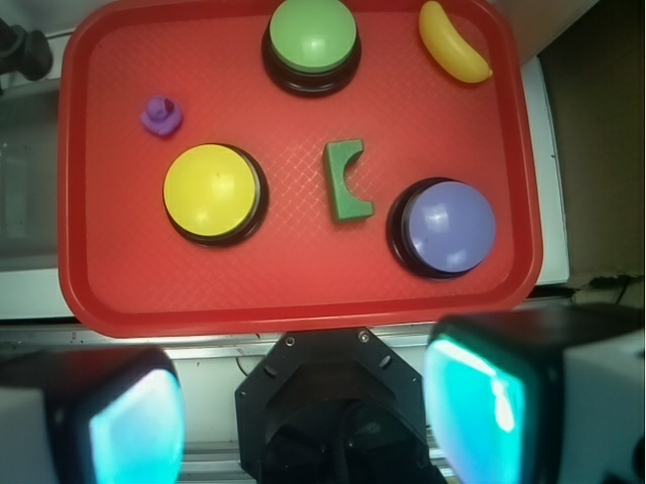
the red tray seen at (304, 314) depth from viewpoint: 11 in
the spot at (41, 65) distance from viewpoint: 11 in
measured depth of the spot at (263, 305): 11 in
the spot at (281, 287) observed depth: 11 in
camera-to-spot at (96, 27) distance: 11 in
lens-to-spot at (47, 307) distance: 11 in
